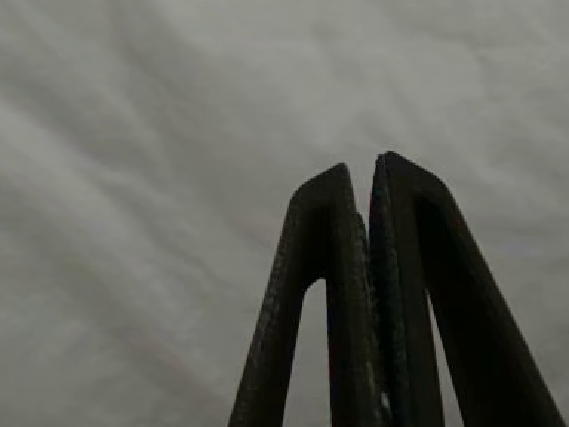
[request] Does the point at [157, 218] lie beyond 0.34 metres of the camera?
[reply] yes
